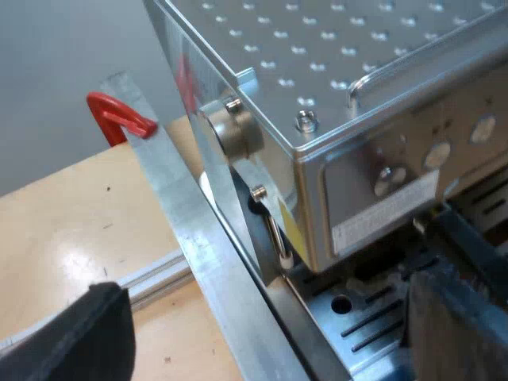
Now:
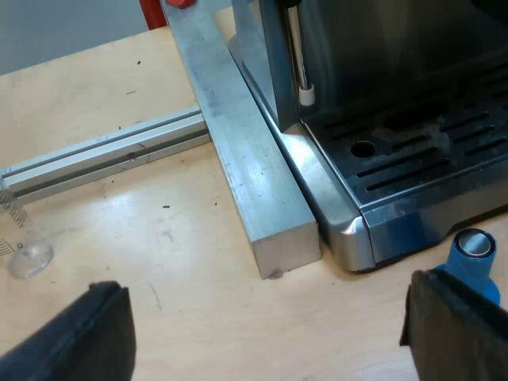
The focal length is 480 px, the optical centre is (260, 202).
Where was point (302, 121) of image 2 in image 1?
[284, 276]
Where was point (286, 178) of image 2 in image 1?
[279, 339]
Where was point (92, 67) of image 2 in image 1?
[61, 197]
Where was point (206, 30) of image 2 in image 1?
[174, 165]
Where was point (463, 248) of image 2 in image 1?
out of view
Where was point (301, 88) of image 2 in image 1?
[281, 256]
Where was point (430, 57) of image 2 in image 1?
hidden
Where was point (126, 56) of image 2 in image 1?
[94, 181]
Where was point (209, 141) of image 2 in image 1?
[194, 282]
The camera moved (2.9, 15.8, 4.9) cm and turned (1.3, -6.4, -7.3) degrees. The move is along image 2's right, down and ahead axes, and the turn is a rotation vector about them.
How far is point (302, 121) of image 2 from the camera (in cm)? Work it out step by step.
Same point in image 1: (284, 276)
Lens distortion: small
With the camera's turn undone = (284, 276) rotated by (-1.3, 6.4, 7.3) degrees = (328, 294)
Parallax in y = 294 - 121 = 173 px
Pixels from centre = 294 - 202 = 92 px
Depth = (focal length * move down - pixels from centre * move ahead) / parallax = (480 * 15.8 - 92 * 4.9) / 173 = (7584 - 450.8) / 173 = 7133.2 / 173 = 41.2 cm
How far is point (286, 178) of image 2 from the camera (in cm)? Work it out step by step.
Same point in image 1: (279, 339)
Lens distortion: small
With the camera's turn undone = (279, 339) rotated by (-1.3, 6.4, 7.3) degrees = (315, 357)
Parallax in y = 357 - 178 = 179 px
Pixels from centre = 357 - 202 = 155 px
Depth = (focal length * move down - pixels from centre * move ahead) / parallax = (480 * 15.8 - 155 * 4.9) / 179 = (7584 - 759.5) / 179 = 6824.5 / 179 = 38.1 cm
